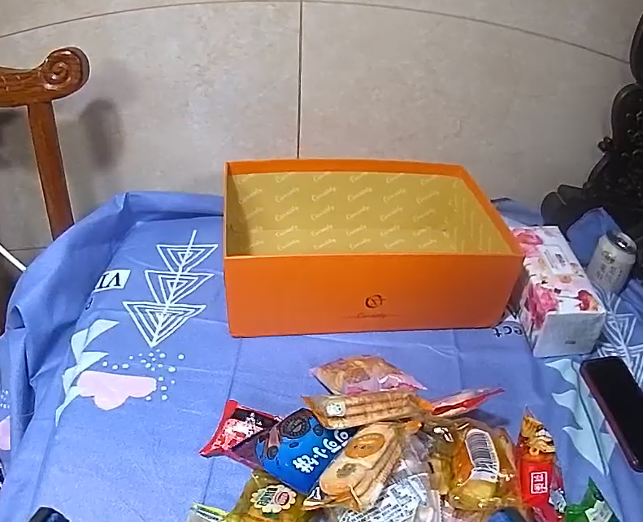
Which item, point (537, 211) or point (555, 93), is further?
point (537, 211)

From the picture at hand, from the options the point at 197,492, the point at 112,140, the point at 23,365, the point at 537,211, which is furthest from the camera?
the point at 537,211

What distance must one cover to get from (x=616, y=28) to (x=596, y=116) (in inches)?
6.19

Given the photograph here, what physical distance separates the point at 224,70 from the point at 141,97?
0.130 meters

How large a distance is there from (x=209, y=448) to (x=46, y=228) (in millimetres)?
581

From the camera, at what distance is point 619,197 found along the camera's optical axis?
691mm

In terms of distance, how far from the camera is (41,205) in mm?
775

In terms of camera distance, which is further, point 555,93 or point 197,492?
point 555,93

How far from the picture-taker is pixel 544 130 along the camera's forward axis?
28.59 inches

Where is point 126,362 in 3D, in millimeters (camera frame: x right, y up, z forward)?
(-222, -110, 531)

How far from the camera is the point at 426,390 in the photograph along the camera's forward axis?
1.733 ft

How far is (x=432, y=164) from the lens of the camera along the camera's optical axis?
0.710 m

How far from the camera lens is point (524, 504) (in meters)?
0.358

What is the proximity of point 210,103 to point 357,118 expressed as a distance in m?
0.212

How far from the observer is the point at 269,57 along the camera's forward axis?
0.661m

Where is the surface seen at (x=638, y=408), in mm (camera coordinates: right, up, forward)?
(403, -158, 518)

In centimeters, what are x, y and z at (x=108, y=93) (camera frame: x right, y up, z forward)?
(-30.3, 26.4, 67.0)

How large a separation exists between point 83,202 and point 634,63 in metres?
0.875

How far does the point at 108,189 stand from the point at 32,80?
0.285m

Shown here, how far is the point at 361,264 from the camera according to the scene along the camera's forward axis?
0.521 metres

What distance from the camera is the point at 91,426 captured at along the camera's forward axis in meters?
0.458

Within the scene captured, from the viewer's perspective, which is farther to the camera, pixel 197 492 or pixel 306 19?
pixel 306 19

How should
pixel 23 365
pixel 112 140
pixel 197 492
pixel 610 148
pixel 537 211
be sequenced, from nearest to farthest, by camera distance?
pixel 197 492
pixel 23 365
pixel 610 148
pixel 112 140
pixel 537 211
